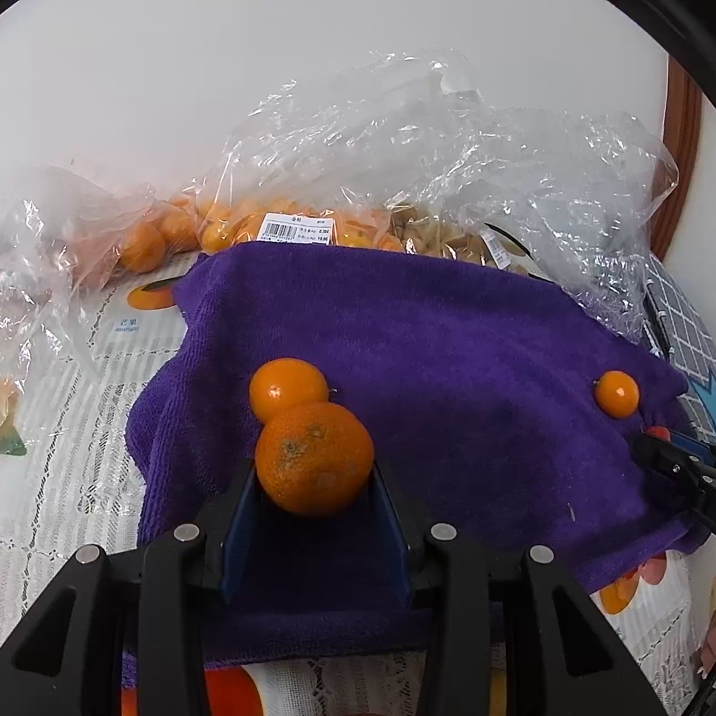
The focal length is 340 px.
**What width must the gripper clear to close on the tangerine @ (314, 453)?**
about 0.039 metres

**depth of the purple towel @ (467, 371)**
about 0.186 metres

